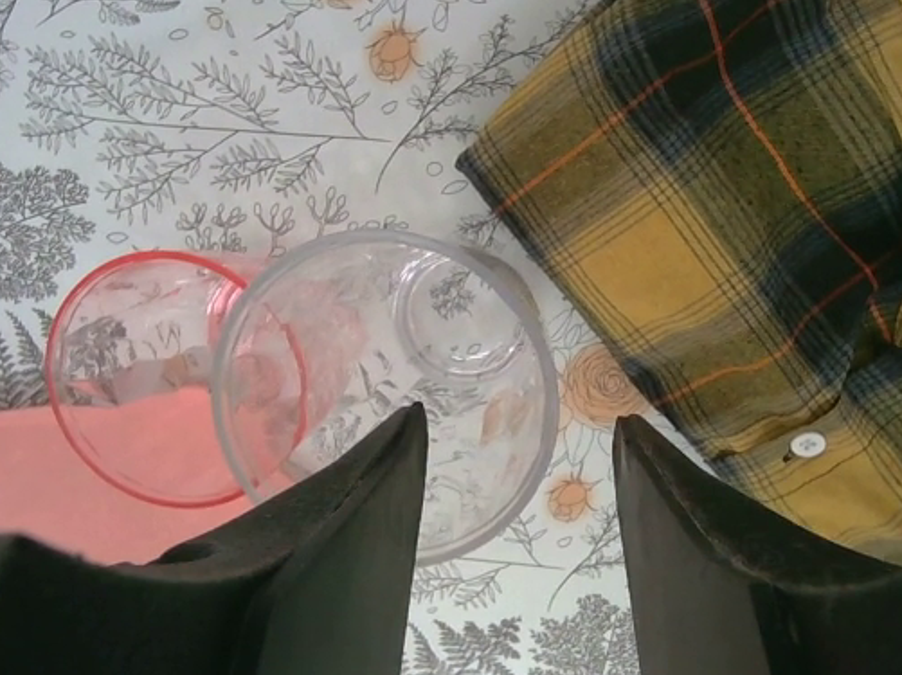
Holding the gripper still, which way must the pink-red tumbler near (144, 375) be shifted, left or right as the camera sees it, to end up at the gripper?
Right.
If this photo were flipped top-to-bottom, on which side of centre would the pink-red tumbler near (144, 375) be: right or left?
Left.
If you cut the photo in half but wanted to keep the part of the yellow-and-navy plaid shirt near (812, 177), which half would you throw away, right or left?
Left.
